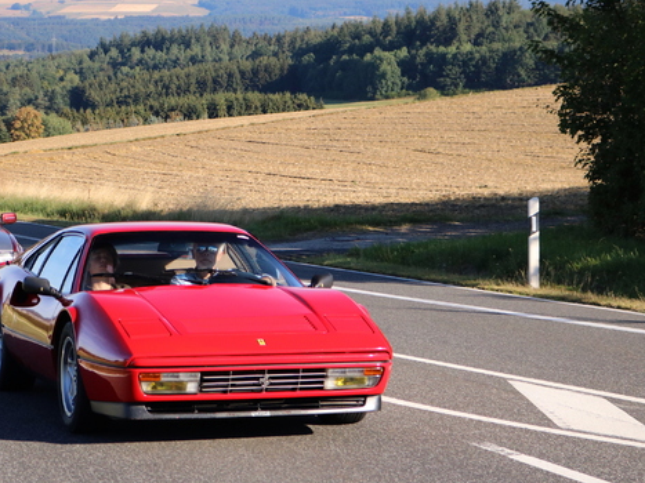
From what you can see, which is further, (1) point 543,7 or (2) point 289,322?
(1) point 543,7

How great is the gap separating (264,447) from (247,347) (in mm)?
627

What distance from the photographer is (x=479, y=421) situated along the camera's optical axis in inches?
292

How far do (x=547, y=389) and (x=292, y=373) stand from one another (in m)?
2.79

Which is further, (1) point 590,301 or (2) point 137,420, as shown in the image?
(1) point 590,301

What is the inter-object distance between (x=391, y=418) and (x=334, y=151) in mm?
56569

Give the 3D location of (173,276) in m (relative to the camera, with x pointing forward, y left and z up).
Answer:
(7.59, 0.97, -0.23)

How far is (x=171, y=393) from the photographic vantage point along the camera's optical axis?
6.34m

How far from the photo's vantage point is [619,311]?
13.8 metres

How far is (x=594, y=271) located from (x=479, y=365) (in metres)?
8.17

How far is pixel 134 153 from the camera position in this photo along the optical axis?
7057 centimetres

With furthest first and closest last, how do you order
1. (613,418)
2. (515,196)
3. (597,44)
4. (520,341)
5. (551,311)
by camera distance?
(515,196), (597,44), (551,311), (520,341), (613,418)

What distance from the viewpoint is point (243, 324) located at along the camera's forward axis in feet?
21.8

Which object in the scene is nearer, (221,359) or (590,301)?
(221,359)

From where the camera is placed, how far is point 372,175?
5041cm

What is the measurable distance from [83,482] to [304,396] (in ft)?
4.50

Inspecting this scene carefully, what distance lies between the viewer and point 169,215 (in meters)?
31.9

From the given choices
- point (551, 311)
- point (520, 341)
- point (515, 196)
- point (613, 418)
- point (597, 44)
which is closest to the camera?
point (613, 418)

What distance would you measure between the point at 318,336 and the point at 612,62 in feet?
46.9

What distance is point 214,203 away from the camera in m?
34.1

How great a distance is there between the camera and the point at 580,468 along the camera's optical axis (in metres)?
6.19

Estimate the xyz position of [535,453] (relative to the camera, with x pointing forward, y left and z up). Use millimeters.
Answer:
(6541, -1179, -1176)

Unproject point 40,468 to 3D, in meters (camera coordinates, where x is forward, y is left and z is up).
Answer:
(6.10, 1.48, -1.19)
